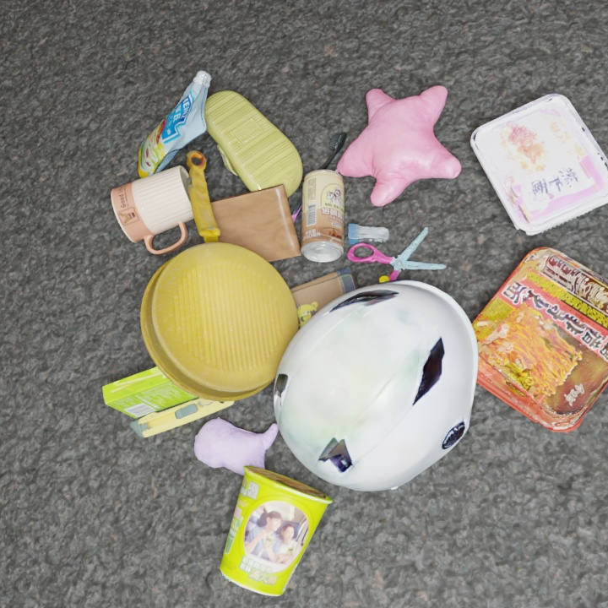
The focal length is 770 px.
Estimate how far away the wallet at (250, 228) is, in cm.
107.0
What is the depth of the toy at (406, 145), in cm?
106.5
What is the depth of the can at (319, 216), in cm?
105.6
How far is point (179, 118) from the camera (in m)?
1.10
